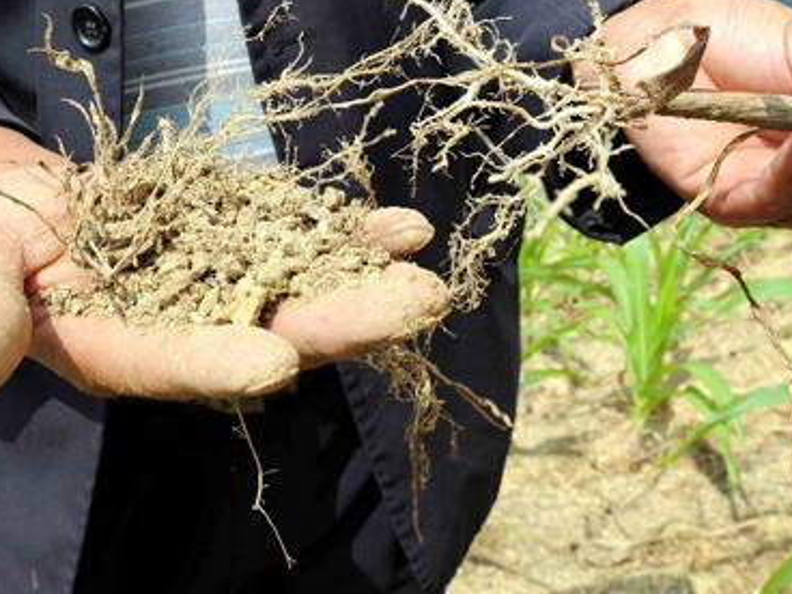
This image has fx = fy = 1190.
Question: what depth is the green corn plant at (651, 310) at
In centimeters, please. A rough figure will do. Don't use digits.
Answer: One hundred seventy-six centimetres

